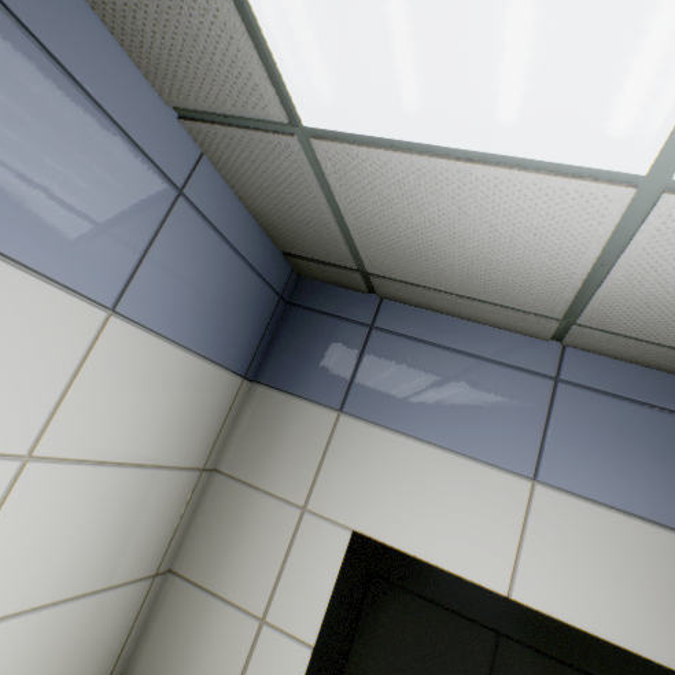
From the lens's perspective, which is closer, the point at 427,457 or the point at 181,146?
the point at 181,146

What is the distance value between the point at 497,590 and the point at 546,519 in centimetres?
37

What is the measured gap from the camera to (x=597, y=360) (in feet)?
6.91

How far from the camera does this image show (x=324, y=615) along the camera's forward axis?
6.81 ft

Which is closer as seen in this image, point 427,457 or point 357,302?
point 427,457

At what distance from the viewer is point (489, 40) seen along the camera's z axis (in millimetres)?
820

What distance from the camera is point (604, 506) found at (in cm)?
192

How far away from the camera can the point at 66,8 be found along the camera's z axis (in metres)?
1.13

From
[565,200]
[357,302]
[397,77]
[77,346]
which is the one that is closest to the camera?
[397,77]

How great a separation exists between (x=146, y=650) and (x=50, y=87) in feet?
7.88

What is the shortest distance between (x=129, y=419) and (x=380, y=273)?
4.13 ft

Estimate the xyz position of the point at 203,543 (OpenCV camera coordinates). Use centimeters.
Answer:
(-66, 103, 236)

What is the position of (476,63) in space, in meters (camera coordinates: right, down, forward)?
(0.30, -0.59, 0.88)

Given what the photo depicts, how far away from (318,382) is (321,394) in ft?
0.23

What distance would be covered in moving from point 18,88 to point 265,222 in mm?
1111

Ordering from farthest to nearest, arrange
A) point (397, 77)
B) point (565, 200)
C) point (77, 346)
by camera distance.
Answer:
point (77, 346) > point (565, 200) > point (397, 77)

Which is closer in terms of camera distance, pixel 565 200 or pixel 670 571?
pixel 565 200

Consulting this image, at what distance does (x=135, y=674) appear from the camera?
7.40 ft

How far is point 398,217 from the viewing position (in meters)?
1.60

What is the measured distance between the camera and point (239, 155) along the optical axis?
1618 millimetres

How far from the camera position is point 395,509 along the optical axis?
7.07 ft

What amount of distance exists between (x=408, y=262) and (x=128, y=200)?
1.12m

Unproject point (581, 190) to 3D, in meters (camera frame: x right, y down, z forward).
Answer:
(0.66, -0.40, 1.11)
